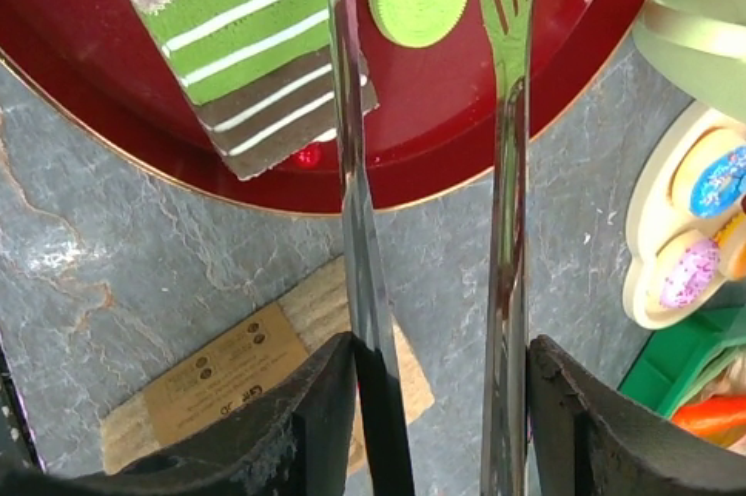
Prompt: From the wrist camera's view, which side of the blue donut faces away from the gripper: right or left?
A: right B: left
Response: A

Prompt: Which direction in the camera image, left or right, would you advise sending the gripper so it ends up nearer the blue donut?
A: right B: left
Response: A

